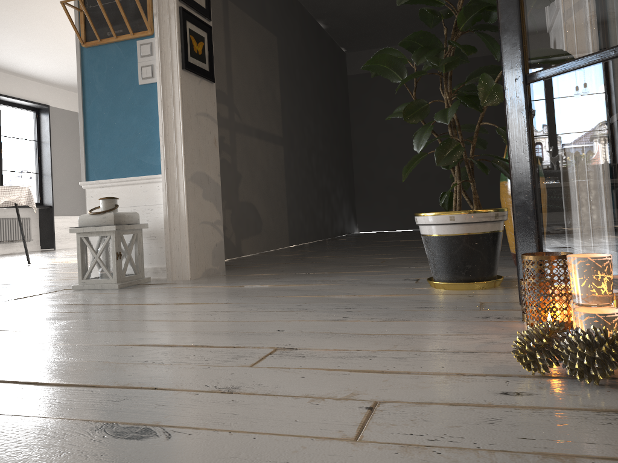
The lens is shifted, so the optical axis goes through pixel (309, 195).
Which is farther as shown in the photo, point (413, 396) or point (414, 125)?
point (414, 125)

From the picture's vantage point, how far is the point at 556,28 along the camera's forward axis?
1.43 meters

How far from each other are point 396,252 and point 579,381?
313 centimetres

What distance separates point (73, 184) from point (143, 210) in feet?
26.2

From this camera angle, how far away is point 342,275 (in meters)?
2.71

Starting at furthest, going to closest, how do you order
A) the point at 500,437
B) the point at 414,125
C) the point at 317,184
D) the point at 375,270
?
the point at 414,125 → the point at 317,184 → the point at 375,270 → the point at 500,437

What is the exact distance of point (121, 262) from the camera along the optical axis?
109 inches

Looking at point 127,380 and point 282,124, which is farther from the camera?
point 282,124

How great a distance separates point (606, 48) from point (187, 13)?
2383mm

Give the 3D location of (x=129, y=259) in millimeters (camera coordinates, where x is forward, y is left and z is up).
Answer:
(2834, 953, -343)

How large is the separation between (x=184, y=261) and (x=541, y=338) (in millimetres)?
2284

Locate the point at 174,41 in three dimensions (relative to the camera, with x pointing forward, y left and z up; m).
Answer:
(2.99, 0.76, 0.86)

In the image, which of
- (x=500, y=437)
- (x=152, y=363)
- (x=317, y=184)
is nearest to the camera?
(x=500, y=437)

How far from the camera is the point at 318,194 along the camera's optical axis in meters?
6.87

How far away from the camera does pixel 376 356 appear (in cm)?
114

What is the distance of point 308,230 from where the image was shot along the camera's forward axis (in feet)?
20.8

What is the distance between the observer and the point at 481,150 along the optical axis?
8.22 meters

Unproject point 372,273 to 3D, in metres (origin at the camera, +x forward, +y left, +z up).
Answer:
(2.71, -0.32, -0.40)

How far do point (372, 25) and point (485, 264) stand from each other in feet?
20.7

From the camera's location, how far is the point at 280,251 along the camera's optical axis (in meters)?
4.96

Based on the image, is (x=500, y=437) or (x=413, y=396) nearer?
(x=500, y=437)

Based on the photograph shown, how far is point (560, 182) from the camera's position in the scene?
1434mm

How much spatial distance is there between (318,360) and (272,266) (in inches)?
91.3
